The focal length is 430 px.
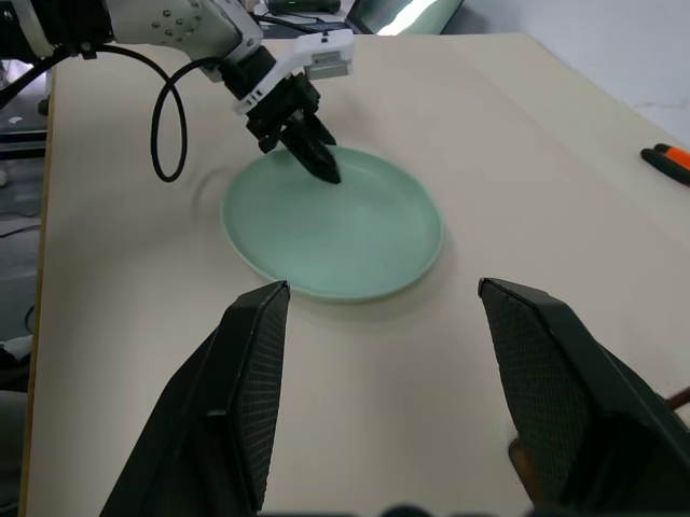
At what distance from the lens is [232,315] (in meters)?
0.077

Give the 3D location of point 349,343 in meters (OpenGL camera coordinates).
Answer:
(0.007, -0.058, -0.297)

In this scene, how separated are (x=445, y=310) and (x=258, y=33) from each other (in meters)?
0.269

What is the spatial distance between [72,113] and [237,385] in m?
0.476

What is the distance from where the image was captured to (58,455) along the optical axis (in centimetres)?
23.6

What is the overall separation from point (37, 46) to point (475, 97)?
485mm

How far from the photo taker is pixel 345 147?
1.394 ft

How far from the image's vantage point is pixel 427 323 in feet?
1.036

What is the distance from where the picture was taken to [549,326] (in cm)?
7.3

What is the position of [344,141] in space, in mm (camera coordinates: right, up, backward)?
(5, 127, -454)

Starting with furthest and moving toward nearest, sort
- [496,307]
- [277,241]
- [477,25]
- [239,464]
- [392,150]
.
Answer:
[477,25], [392,150], [277,241], [496,307], [239,464]

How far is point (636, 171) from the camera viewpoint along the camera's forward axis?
500mm

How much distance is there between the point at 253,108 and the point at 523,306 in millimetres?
330

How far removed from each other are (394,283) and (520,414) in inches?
10.08

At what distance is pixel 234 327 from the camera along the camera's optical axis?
2.91 inches

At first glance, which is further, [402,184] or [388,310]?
[402,184]

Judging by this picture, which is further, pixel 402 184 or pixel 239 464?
pixel 402 184

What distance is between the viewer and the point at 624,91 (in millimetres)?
624

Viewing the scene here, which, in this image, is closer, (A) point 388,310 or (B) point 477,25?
(A) point 388,310

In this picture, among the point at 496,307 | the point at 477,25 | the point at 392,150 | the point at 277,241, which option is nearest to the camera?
the point at 496,307

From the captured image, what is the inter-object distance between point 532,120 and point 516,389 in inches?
21.77

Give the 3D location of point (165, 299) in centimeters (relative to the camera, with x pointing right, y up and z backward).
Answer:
(-12.5, -2.8, -30.6)

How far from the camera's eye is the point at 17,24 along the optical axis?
0.839ft
